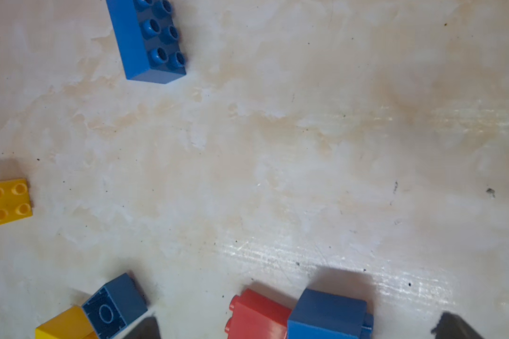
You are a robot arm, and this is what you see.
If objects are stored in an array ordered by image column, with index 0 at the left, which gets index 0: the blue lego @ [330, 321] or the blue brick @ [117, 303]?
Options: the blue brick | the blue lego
the blue brick

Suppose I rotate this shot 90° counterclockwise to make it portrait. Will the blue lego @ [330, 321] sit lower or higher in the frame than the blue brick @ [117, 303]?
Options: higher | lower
higher

